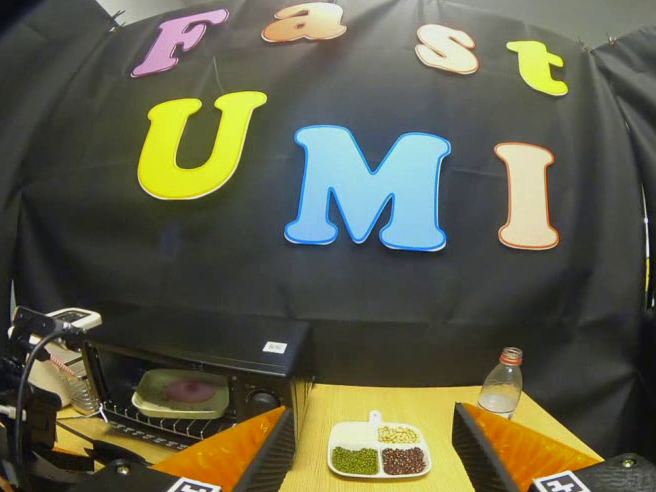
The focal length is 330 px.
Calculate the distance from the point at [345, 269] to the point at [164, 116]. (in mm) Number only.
628
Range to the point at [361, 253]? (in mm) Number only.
641
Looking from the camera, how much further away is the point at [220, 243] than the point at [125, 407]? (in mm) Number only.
298
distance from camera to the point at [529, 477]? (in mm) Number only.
56
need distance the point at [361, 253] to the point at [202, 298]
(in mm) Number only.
361
